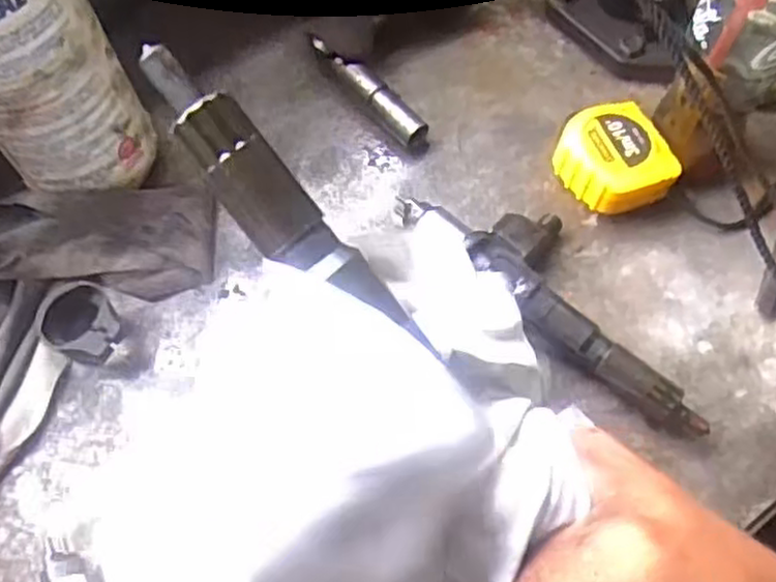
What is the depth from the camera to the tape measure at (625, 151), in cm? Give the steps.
Edge pixels: (577, 111), (645, 205)
Real size across the line of sight ≈ 7.1 cm
Size in pixels = sqrt((645 - 577)^2 + (205 - 111)^2) = 116 px
Focal length ≈ 760 px
Distance = focal length * real size / size in pixels = 760 * 7.1 / 116 = 46.5 cm
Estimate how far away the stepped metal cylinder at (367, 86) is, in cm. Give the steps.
Edge pixels: (307, 34), (426, 146)
Real size across the line of sight ≈ 10.8 cm
Size in pixels = sqrt((426 - 307)^2 + (146 - 34)^2) = 163 px
Distance = focal length * real size / size in pixels = 760 * 10.8 / 163 = 50.4 cm
